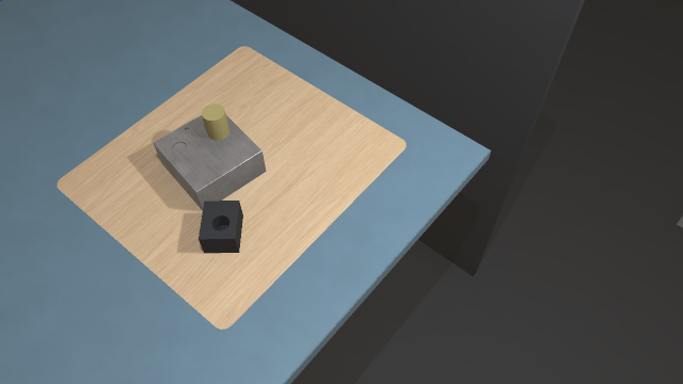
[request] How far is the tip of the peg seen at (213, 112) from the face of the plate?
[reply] Approximately 2 in
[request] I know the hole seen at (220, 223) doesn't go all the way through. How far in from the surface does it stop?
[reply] Approximately 1 in
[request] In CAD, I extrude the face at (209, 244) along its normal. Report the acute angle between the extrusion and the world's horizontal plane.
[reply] Approximately 1 degree
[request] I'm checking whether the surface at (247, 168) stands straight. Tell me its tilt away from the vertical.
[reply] Approximately 1 degree
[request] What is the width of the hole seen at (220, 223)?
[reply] Approximately 1 in
